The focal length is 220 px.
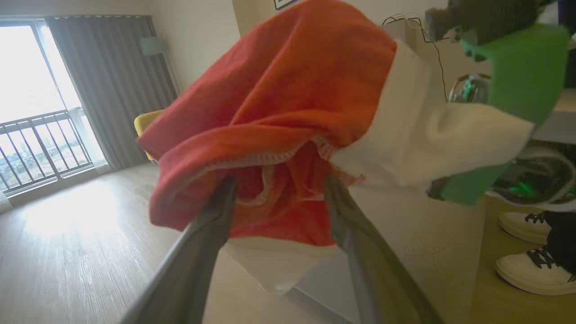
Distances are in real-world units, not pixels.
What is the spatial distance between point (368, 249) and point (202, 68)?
125.52 inches

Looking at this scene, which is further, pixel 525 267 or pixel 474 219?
pixel 525 267

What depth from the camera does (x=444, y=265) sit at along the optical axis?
14.51 inches

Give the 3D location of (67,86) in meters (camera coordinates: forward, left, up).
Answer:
(2.619, 2.720, 0.866)

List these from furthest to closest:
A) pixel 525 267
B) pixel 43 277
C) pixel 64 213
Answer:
1. pixel 64 213
2. pixel 43 277
3. pixel 525 267

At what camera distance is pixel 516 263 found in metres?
0.614

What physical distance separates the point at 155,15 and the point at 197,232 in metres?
4.094

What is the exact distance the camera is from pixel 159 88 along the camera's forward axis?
3326 mm

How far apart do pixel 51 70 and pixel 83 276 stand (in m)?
2.855

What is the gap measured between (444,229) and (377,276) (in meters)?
0.453

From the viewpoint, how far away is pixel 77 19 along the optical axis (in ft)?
8.377

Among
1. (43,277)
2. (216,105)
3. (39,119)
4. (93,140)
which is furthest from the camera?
(93,140)

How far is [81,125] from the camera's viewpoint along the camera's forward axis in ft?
9.079

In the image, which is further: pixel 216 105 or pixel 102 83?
pixel 102 83

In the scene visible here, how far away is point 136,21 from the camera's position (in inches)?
118.39

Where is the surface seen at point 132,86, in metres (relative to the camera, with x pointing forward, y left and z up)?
(3.068, 2.169, 0.979)

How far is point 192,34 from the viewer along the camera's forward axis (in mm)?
2714

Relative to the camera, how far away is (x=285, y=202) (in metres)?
0.114

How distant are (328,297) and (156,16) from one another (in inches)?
156.65

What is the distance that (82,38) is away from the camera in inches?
102.55

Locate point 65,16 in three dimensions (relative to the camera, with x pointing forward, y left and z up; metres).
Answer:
(2.434, 2.602, 1.644)

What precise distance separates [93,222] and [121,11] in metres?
2.839

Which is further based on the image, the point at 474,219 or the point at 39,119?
the point at 39,119
